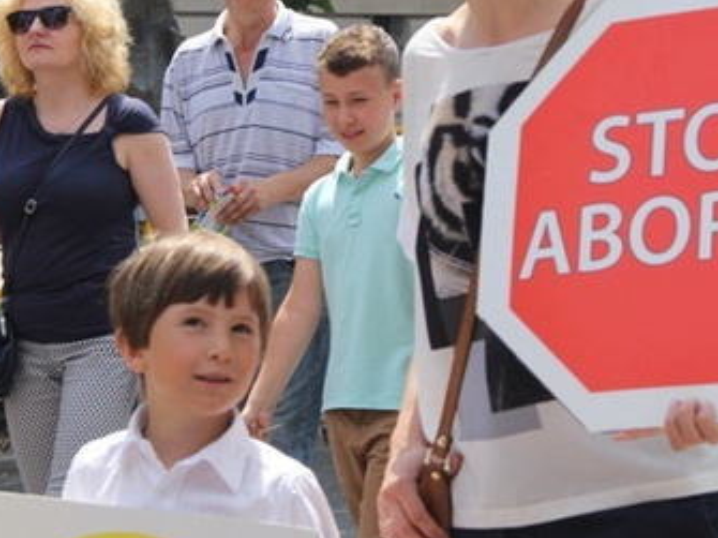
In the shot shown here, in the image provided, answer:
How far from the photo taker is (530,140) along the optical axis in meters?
2.83

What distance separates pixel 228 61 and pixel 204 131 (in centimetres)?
24

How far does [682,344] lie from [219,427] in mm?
1137

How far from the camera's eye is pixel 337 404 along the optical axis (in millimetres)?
5684

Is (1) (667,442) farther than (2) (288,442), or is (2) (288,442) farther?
(2) (288,442)

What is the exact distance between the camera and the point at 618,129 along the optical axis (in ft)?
9.15

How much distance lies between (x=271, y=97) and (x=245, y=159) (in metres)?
0.22

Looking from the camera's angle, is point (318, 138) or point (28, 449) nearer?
point (28, 449)

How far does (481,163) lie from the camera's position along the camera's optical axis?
9.87 feet

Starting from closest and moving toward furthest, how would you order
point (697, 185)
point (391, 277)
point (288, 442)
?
point (697, 185), point (391, 277), point (288, 442)

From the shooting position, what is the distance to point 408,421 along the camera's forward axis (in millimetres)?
3146

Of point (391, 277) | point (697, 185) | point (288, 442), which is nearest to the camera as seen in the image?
point (697, 185)

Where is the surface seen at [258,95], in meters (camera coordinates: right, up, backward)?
(-0.32, 0.56, -7.31)

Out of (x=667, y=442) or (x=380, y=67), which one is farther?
(x=380, y=67)

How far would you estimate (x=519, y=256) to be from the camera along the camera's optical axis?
2.81 m

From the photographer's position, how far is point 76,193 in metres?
5.72

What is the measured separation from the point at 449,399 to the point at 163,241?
91 cm

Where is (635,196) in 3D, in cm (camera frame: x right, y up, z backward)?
(33, 9, -275)

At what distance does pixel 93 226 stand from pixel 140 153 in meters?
0.23

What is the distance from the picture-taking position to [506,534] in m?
2.98

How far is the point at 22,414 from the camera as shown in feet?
18.8

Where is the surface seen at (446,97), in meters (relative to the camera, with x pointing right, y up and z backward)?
(0.12, 0.23, -3.08)

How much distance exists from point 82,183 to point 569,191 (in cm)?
309
